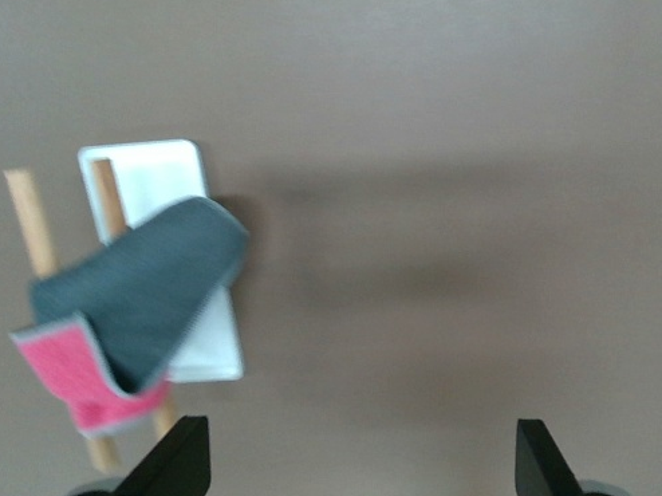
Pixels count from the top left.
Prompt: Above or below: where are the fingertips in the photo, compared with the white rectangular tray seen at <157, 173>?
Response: below

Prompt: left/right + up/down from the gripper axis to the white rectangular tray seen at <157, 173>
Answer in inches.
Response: left: 8.2 / up: 3.5

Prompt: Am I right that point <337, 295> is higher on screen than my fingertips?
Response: yes

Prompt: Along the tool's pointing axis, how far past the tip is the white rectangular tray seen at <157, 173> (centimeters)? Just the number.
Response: 31.1

